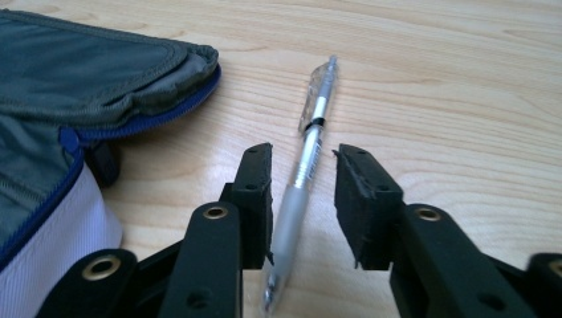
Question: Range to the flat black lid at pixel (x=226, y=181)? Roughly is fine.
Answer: Not in view

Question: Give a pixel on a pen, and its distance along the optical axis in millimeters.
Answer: (x=308, y=155), 142 mm

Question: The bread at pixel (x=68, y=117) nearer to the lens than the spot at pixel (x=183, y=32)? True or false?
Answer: Not in frame

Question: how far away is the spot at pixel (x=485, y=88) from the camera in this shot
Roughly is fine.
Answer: 170 mm

